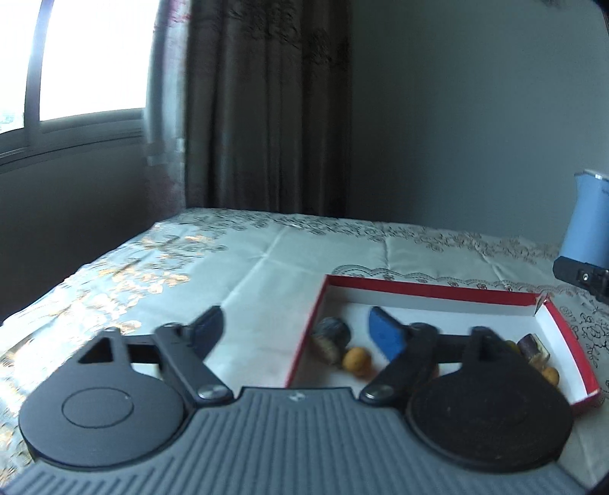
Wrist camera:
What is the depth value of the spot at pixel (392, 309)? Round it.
Approximately 13 inches.
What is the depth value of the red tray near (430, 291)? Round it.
Approximately 13 inches.
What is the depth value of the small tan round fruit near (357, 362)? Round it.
Approximately 9 inches.
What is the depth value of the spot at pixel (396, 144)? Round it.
Approximately 45 inches.
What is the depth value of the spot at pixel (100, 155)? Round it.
Approximately 25 inches.
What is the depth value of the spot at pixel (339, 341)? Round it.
Approximately 10 inches.
